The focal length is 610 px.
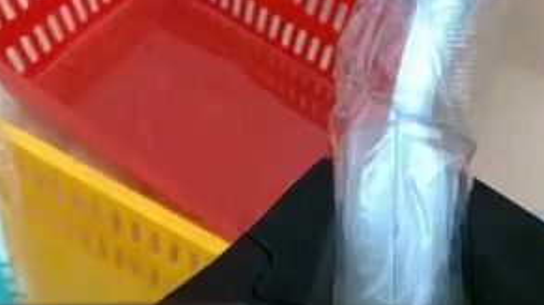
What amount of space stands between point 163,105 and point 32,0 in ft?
0.22

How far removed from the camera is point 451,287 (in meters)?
0.08

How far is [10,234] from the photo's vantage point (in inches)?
7.38

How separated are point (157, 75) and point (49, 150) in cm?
8.9

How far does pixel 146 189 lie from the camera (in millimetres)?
193

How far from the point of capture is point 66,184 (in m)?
0.19

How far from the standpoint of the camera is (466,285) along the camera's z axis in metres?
0.08

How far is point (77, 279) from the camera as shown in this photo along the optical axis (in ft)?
0.75

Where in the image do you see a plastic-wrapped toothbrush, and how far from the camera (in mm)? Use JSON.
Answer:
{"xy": [412, 146], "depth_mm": 89}

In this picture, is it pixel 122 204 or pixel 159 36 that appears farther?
pixel 159 36

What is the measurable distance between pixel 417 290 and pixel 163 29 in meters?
0.23

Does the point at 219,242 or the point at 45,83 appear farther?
the point at 45,83

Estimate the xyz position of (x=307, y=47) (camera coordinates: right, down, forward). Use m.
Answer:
(0.016, -0.048, 0.271)

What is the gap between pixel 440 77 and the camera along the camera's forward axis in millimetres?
94

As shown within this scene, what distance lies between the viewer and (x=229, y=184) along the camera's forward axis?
0.826ft

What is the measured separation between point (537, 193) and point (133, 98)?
18.2 centimetres

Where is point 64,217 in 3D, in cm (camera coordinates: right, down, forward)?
(-6.9, 2.1, 21.5)

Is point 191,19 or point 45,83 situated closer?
point 45,83
